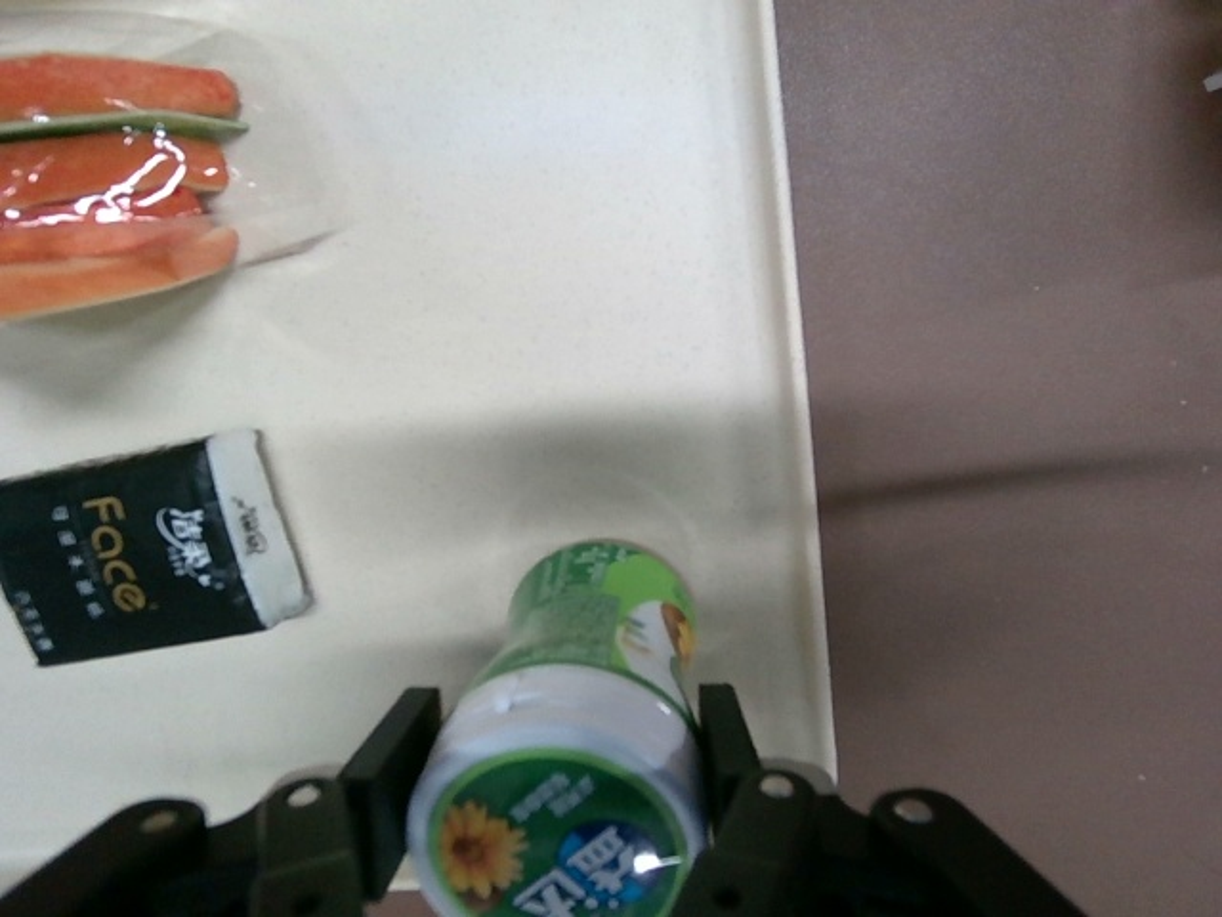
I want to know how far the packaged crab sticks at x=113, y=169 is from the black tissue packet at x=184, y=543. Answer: 9.1 centimetres
